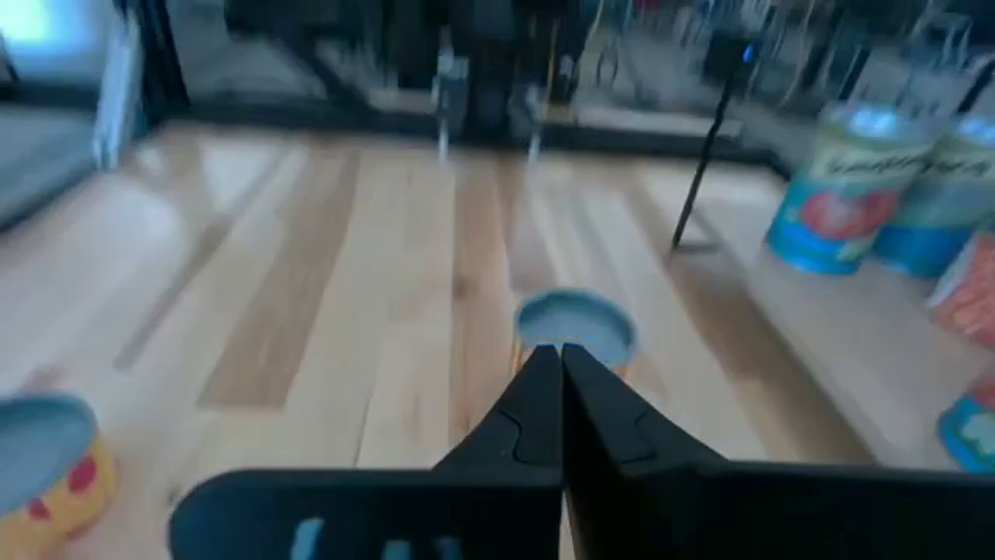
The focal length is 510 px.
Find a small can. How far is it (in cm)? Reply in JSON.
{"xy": [872, 147], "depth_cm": 31.5}
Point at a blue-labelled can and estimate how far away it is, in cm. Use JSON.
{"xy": [949, 201], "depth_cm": 33.6}
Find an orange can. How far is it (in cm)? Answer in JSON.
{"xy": [56, 464], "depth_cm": 19.8}
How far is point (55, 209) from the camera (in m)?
0.398
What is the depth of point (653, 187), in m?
0.563
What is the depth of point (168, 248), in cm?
37.3
